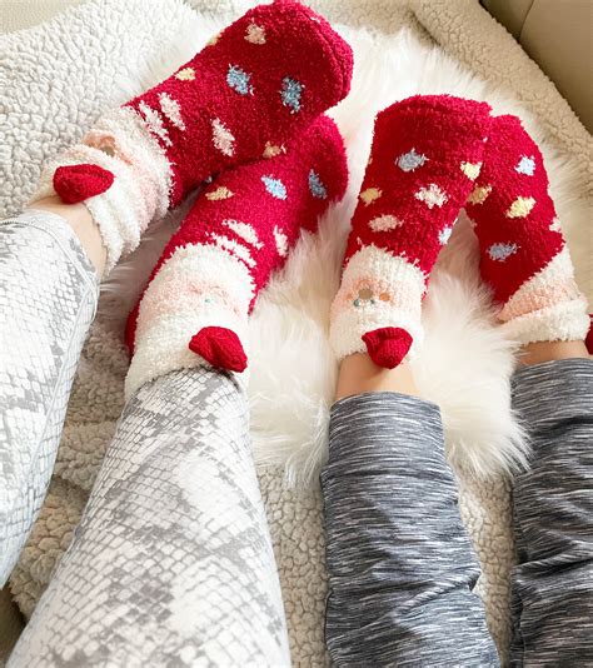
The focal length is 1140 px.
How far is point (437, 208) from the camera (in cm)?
90.8
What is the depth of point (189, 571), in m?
0.653
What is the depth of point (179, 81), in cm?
90.3
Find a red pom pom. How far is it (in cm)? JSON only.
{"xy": [81, 182], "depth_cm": 80.7}
